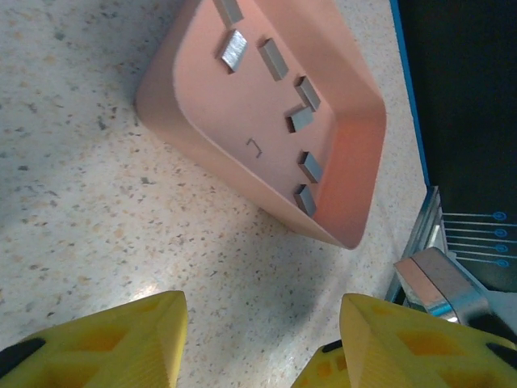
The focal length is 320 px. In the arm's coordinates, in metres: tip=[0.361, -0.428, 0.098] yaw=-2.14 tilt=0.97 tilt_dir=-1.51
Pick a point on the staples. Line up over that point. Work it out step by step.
Staples: pixel (234, 48)
Spot straight below the gripper: (131, 270)
Error right in the picture ≈ 0.055 m
Error up in the picture ≈ 0.123 m
Picture right, in the arm's axes = (cos(yaw), sin(yaw)) = (cos(-2.14), sin(-2.14)) = (-0.539, -0.842)
Picture up, in the arm's axes = (-sin(yaw), cos(yaw)) = (0.842, -0.539)
Move = error right × picture right + error up × picture up = 0.055 × (-0.539, -0.842) + 0.123 × (0.842, -0.539) = (0.074, -0.113) m
New position = tip + move = (0.361, -0.428) + (0.074, -0.113) = (0.435, -0.541) m
Length of the move = √(0.074² + (-0.113)²) = 0.135 m
Lined up before moving (within 0.02 m)? 0.135 ≥ 0.02, so no
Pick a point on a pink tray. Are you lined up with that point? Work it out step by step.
Pink tray: pixel (359, 162)
Spot straight below the gripper: (131, 270)
Error right in the picture ≈ 0.184 m
Error up in the picture ≈ 0.068 m
Picture right, in the arm's axes = (cos(yaw), sin(yaw)) = (cos(-2.14), sin(-2.14)) = (-0.539, -0.842)
Picture up, in the arm's axes = (-sin(yaw), cos(yaw)) = (0.842, -0.539)
Move = error right × picture right + error up × picture up = 0.184 × (-0.539, -0.842) + 0.068 × (0.842, -0.539) = (-0.042, -0.192) m
New position = tip + move = (0.361, -0.428) + (-0.042, -0.192) = (0.319, -0.620) m
Length of the move = √((-0.042)² + (-0.192)²) = 0.197 m
Lined up (within 0.02 m)? 0.197 ≥ 0.02, so no
